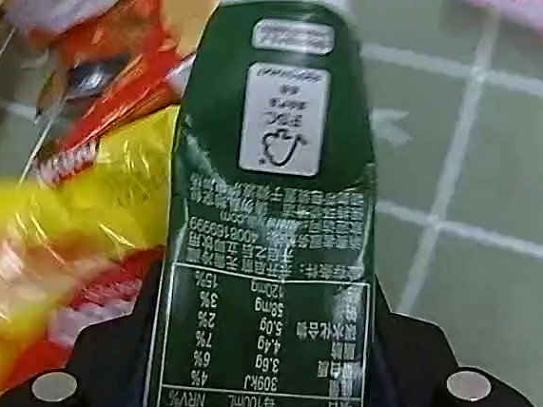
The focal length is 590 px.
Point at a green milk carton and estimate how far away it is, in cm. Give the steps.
Position in the image: (264, 303)
Edge pixels: (157, 316), (370, 328)
Size in pixels = √((370 − 157)² + (328 − 316)²) = 213 px
Physical size ≈ 3.4 cm
Distance = focal length × physical size ÷ size in pixels = 590 × 3.4 ÷ 213 = 9.4 cm
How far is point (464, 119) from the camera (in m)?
0.161
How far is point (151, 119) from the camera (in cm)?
15.9
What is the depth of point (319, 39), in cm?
10.8
